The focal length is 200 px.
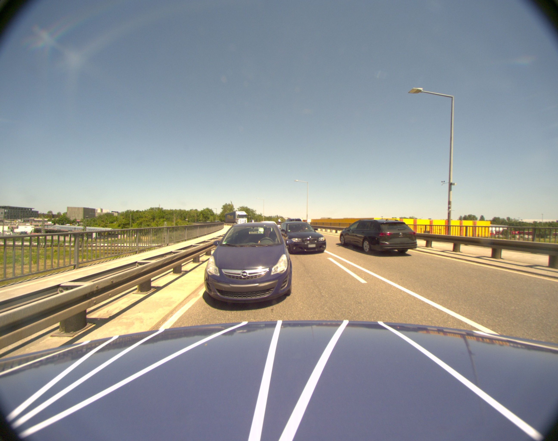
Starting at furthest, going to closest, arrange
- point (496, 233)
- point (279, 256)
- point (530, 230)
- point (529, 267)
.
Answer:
1. point (496, 233)
2. point (530, 230)
3. point (529, 267)
4. point (279, 256)

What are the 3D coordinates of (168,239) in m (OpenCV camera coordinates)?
(-5.70, 0.88, 10.01)

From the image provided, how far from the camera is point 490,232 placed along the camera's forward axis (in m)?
9.11

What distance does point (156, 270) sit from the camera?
3.70 metres

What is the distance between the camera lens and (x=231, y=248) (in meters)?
5.62

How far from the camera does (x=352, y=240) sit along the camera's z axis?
9.60 meters

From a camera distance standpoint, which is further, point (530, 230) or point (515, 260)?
point (530, 230)

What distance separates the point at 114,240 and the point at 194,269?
296 cm

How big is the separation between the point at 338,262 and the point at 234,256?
185 inches

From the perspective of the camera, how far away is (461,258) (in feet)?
24.1

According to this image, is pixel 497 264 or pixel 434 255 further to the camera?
pixel 434 255

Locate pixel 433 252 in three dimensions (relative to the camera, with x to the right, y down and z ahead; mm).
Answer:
(6656, 1314, 8510)

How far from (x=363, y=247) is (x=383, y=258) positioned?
948 millimetres

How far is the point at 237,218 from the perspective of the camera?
53.2 m

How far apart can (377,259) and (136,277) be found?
7.58m

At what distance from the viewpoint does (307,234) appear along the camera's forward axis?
359 inches

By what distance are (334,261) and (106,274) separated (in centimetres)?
721

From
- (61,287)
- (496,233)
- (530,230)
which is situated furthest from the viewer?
(496,233)

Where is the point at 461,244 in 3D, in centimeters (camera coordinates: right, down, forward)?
(685, 81, 740)

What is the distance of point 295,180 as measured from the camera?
1417 inches

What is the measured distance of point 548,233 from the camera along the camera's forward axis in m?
7.16

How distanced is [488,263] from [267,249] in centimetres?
745

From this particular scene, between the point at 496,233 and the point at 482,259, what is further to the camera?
the point at 496,233
